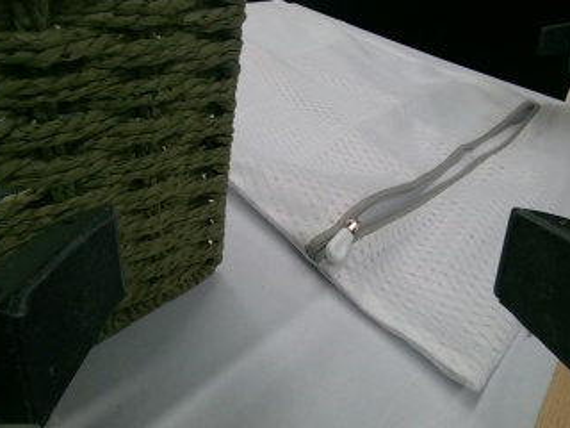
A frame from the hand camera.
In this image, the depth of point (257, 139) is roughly 11 in.
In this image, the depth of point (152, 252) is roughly 5 in.
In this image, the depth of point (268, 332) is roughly 6 in.
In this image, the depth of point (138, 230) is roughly 5 in.
